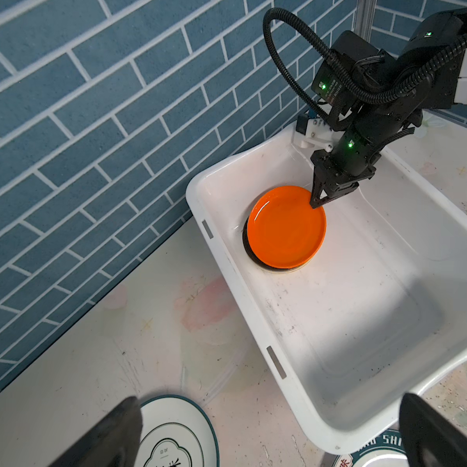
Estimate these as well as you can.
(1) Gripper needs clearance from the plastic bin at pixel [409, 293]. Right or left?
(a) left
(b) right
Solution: (a) left
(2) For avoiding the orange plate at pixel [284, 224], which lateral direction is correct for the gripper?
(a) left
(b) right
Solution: (a) left
